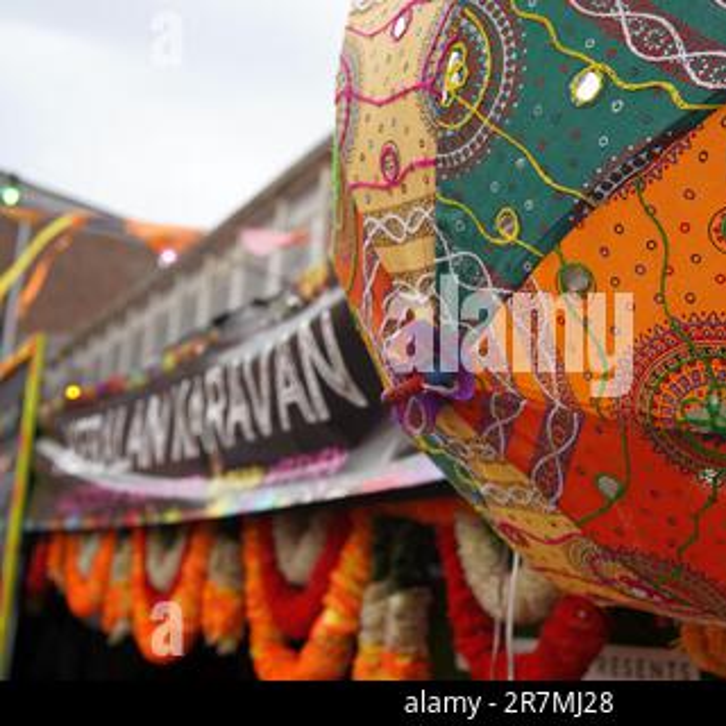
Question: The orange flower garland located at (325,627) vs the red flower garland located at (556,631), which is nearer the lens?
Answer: red flower garland

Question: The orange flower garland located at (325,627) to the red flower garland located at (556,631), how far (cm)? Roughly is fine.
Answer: 95

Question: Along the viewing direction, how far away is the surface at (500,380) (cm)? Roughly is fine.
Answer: 265

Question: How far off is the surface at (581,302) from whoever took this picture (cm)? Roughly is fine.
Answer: 258

